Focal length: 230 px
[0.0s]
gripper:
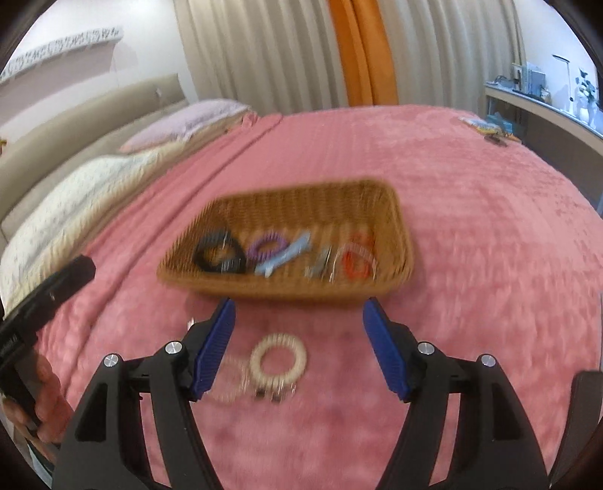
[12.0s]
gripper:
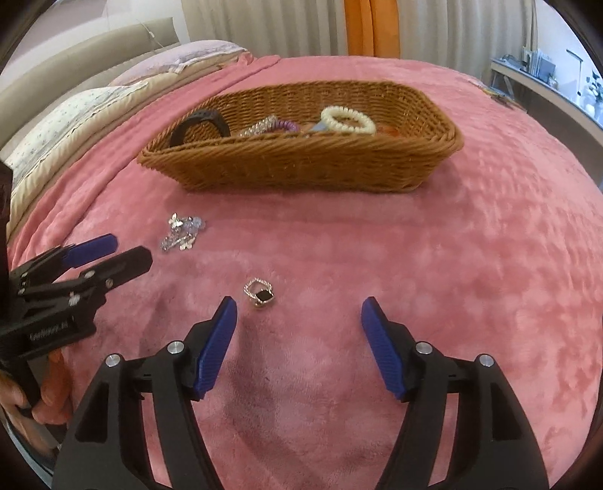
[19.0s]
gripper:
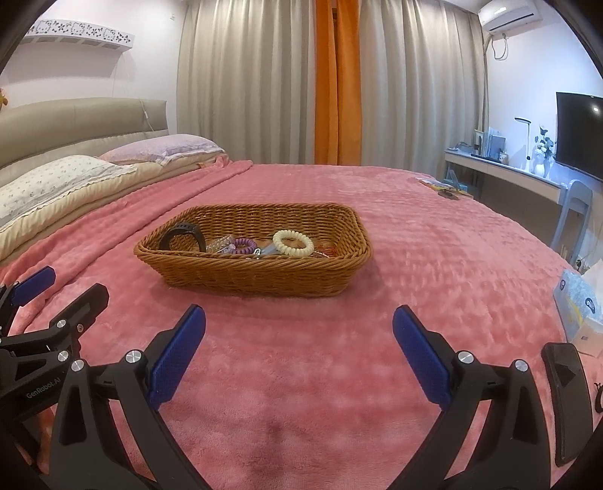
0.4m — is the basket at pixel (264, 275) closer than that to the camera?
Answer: Yep.
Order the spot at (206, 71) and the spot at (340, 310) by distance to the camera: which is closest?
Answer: spot at (340, 310)
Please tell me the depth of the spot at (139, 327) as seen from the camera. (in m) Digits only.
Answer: 0.198
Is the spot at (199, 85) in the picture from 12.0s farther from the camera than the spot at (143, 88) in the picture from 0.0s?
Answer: Nope.
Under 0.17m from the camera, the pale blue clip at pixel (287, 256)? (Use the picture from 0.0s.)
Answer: Nope.
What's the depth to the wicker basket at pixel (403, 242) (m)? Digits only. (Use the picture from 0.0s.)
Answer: 0.197
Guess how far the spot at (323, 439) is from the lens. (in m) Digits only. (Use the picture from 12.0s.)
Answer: 0.081
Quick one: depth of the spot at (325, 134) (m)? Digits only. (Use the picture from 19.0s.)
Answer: 1.866
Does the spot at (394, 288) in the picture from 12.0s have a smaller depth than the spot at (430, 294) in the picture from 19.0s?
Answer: Yep.
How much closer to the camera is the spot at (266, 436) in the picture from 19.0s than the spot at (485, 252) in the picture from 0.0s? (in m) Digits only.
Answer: 0.115
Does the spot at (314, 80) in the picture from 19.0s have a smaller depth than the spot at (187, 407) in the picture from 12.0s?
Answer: Nope.
